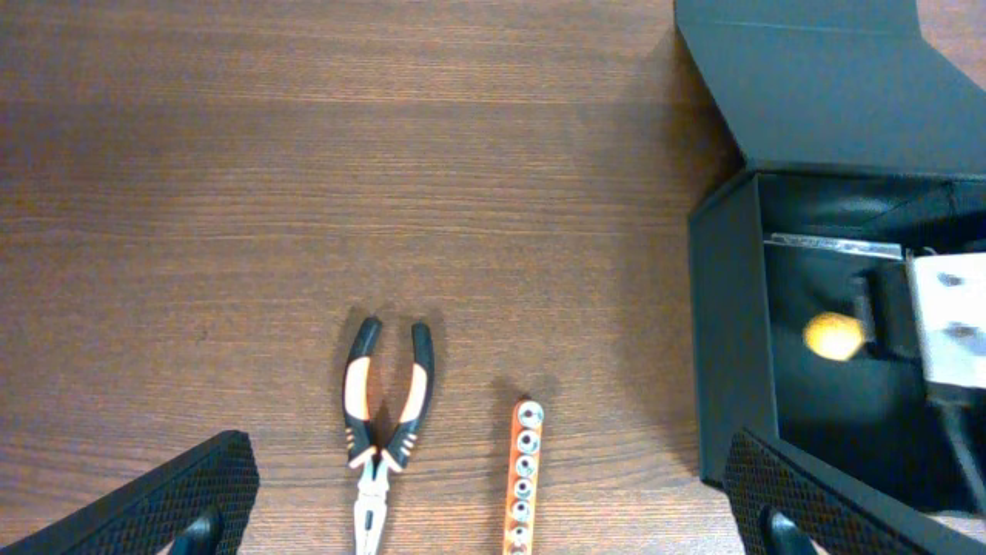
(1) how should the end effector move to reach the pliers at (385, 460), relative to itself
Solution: 0.065 m to the left, 0.159 m down and 0.151 m forward from the fingertips.
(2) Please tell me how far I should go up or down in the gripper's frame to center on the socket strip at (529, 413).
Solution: The up/down move of the end effector in its own frame that lines it up with the socket strip at (529, 413) is 0.139 m down.
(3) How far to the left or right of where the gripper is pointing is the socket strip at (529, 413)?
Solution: Best guess: 0.022 m to the right.
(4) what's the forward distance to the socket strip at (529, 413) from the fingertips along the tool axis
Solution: 0.170 m or so.
